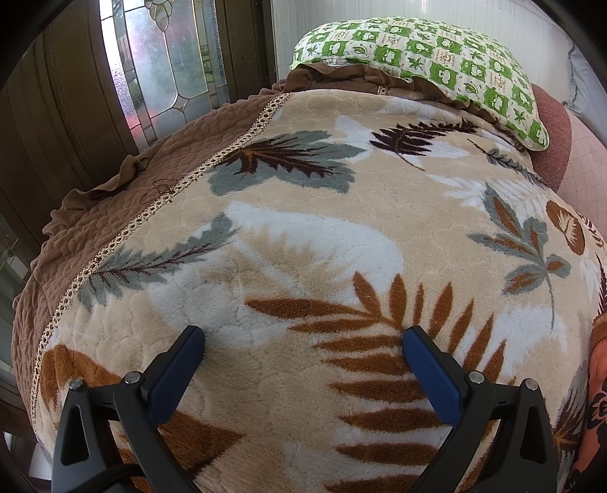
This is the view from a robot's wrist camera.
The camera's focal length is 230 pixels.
How far away from the viewer does pixel [103, 278] sit, in inches?
4.7 in
Which one's nearer, pixel [321, 98] or pixel [145, 323]?
pixel [145, 323]
how far away is pixel [321, 98] from pixel [103, 278]
Use inches.
11.3 in
